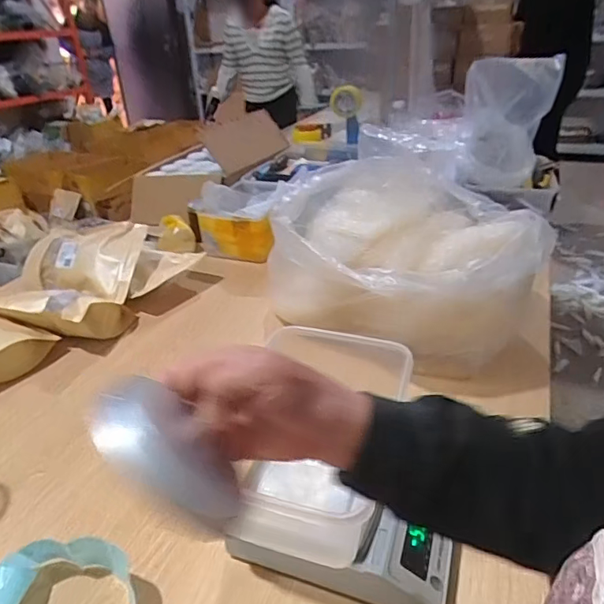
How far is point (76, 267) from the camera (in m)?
1.047
